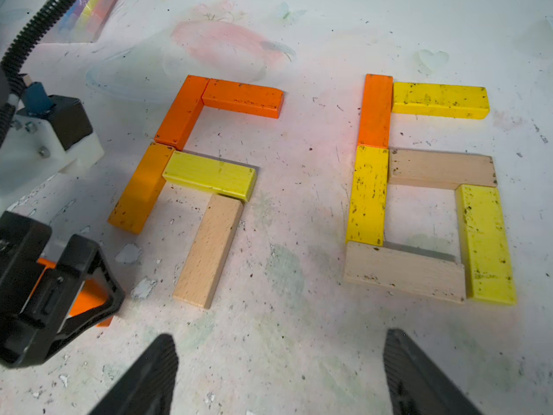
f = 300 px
Compute the lateral displacement of the yellow bar at (366, 218) from the center of the fingertips. Tell me briefly. -> It comes to 7.9 cm right.
The gripper must shift which way to line up with the yellow block at (486, 257), left or right? Tell me briefly. -> Right for the yellow block at (486, 257).
What's the approach distance from the fingertips to the yellow bar at (366, 218)? Tell me briefly. -> Close to 15.1 cm.
